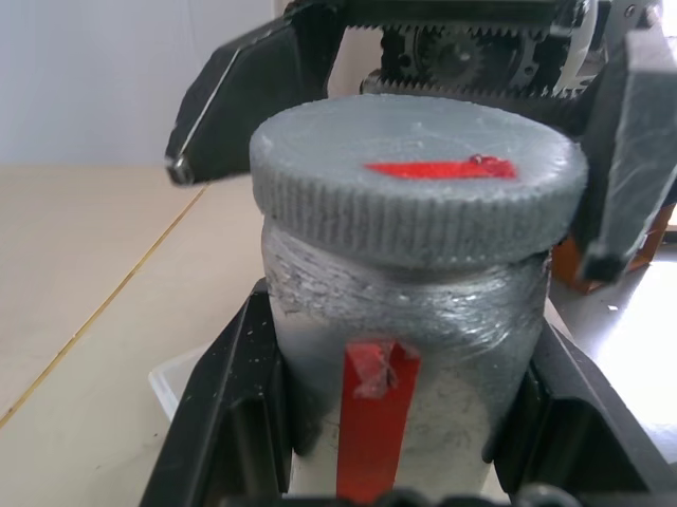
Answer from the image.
Estimate the depth separation of the spot at [489, 92] relative to the spot at [225, 350]. Round it. -> 0.04 meters
Say whether the jar at [407, 349] sits closer to the lens than the spot at [242, 49] does. -> Yes
I'm trying to figure out if the spot at [402, 77] or the spot at [294, 407] is closer to the camera. Which? -> The spot at [294, 407]
How far would I have to move to get from the spot at [402, 77] to the jar at [407, 349] in a straight line? Round it. -> 0.09 meters
Camera-to-spot at [342, 116] range? Round it. -> 0.07 meters
How far apart, point to point, are the spot at [242, 49] and the spot at [511, 420]? Round it. -> 0.08 meters
Find the distance between the spot at [511, 420] and the camera. Round it. -> 0.07 meters
